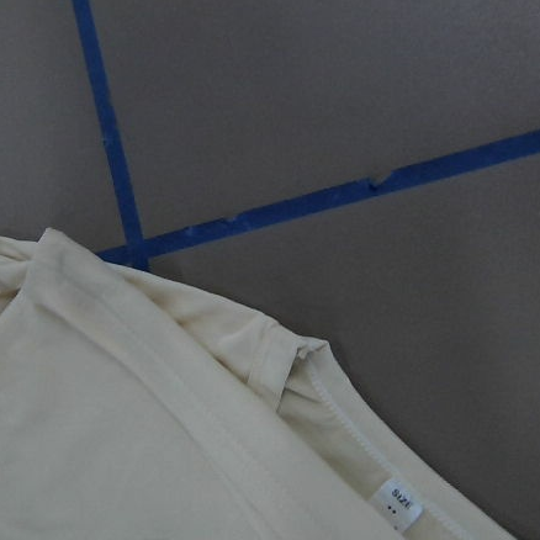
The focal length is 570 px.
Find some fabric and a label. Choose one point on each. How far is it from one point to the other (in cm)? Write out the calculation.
Fabric: at (85, 397), depth ≈ 28.1 cm
Label: at (395, 502), depth ≈ 25.2 cm
Gap in the image plane ≈ 15.2 cm
Depth gap = 28.1 - 25.2 = 2.9 cm
Straight-line distance = √(gap in the image plane² + depth gap²) = √(15.2² + 2.9²) = 15.5 cm
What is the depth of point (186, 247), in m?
0.286
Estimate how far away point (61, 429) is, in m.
0.284
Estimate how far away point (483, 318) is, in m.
0.253
